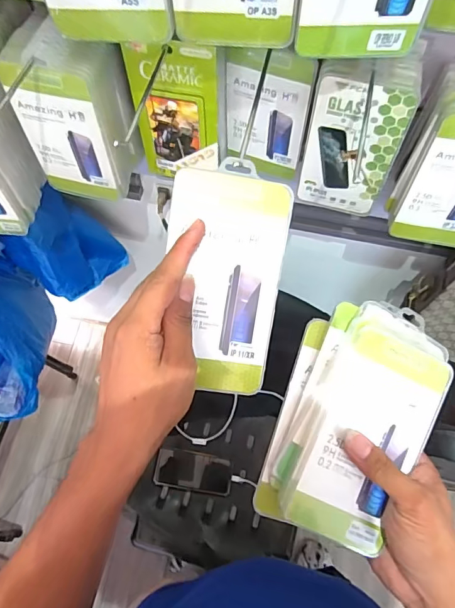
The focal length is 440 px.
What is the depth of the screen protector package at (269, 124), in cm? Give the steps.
Edge pixels: (273, 50), (273, 178)
True size ≈ 13.6 cm
Size in pixels = 178 - 50 = 128 px
Distance from the camera = focal length · true size / size in pixels = 440 · 13.6 / 128 = 46.8 cm
